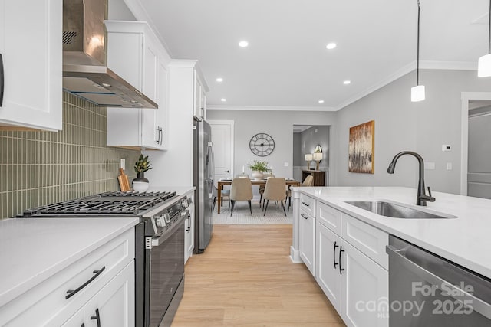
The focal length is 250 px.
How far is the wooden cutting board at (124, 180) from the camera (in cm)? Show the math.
Edge pixels: (120, 168), (126, 192)
Actual size ≈ 22.6 cm
Apparent size = √((126 − 120)² + (192 − 168)²) = 25 px
Depth = focal length × actual size / apparent size = 250 × 22.6 / 25 = 226.0 cm
